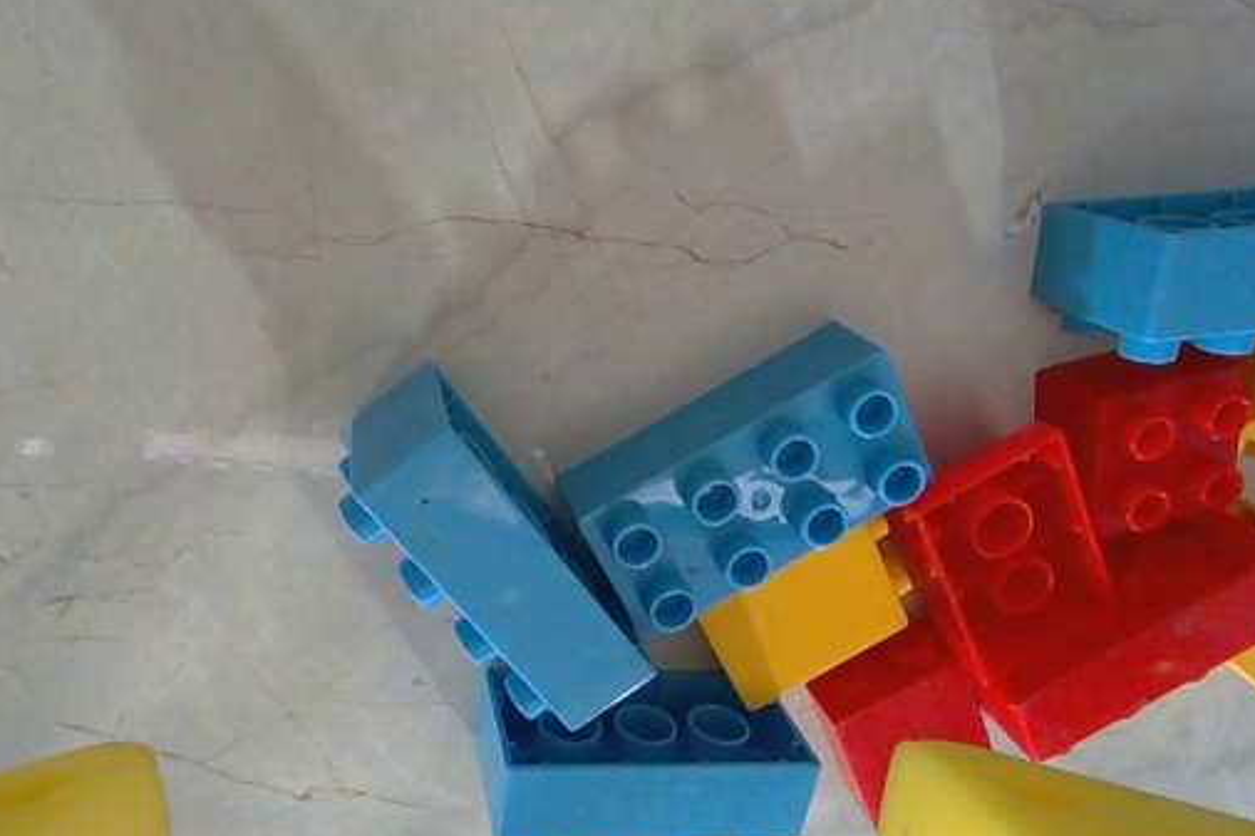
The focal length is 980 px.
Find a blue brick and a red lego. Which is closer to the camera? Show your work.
Blue brick: pixel (1206, 269), depth ≈ 16.3 cm
Red lego: pixel (1152, 430), depth ≈ 18.6 cm
Comparison: 16.3 < 18.6
Closer to the camera: blue brick
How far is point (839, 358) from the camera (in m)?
0.177
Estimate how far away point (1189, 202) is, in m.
0.190
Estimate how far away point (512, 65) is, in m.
0.163
